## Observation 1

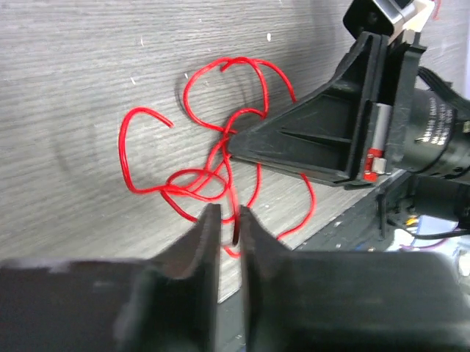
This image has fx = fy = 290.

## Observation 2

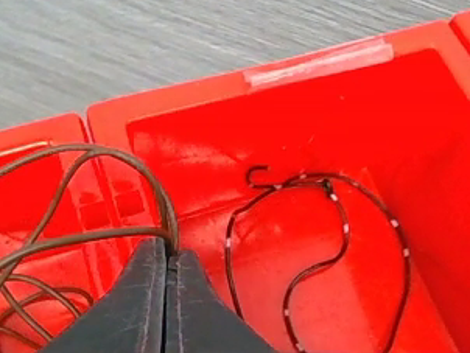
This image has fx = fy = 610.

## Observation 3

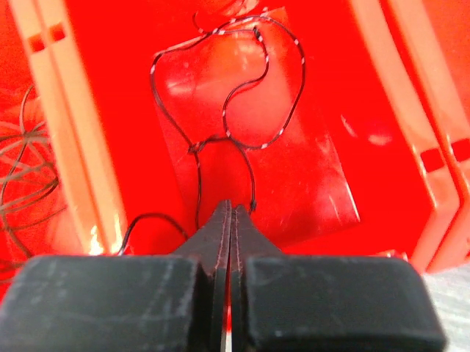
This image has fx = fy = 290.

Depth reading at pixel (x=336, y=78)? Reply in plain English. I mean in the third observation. Close to 14.2 cm.
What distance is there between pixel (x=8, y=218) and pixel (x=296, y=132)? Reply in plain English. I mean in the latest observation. About 19.5 cm apart.
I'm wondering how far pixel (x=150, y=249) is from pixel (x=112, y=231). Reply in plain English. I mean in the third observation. ~2.0 cm
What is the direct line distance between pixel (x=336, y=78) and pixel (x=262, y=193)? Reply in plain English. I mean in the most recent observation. I'd say 7.6 cm.
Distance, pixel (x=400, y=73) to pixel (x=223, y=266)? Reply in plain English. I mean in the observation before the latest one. It's about 9.4 cm.
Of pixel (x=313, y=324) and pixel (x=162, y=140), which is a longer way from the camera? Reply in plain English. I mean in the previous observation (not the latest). Pixel (x=313, y=324) is further away.
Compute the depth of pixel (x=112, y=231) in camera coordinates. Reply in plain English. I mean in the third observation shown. Roughly 10.4 cm.
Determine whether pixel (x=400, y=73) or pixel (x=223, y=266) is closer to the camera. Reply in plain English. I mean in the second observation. Pixel (x=400, y=73) is closest.
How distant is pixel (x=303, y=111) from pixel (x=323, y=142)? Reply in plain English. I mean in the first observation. Estimated: 2.5 cm.
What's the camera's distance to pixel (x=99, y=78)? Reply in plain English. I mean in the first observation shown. About 14.9 cm from the camera.
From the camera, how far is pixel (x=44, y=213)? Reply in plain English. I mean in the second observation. 20.1 cm, roughly.
